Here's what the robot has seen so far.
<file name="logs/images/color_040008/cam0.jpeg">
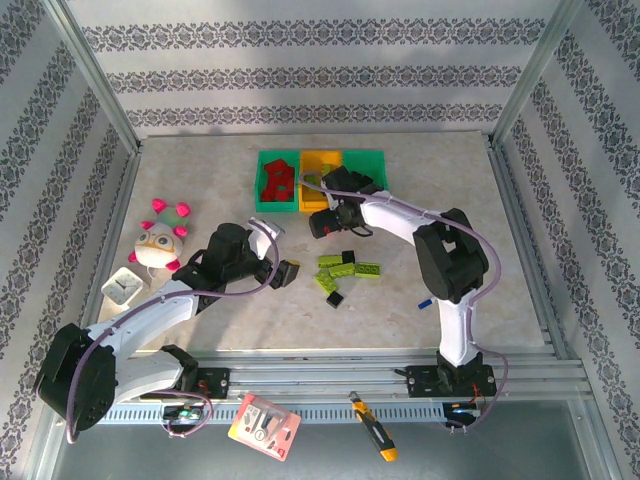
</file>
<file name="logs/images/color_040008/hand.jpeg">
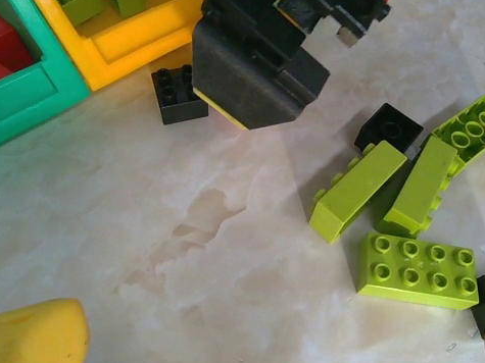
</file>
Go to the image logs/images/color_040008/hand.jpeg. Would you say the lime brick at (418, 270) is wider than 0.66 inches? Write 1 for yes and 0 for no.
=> 1
